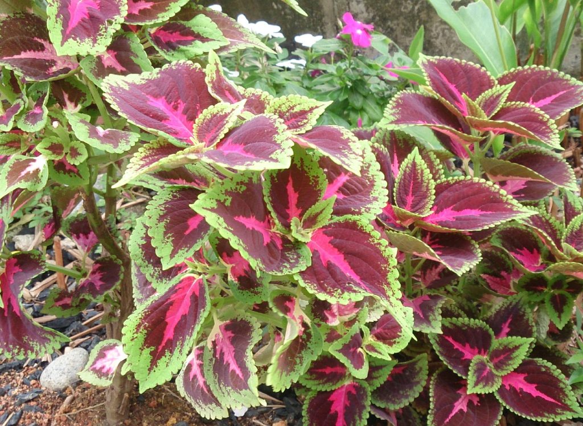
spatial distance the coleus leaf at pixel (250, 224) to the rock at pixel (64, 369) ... 33.4 centimetres
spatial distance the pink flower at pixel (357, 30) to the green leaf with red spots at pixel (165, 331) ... 52.2 centimetres
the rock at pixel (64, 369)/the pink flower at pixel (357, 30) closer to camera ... The rock
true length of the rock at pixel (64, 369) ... 4.9 centimetres
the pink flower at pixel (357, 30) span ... 4.6 centimetres
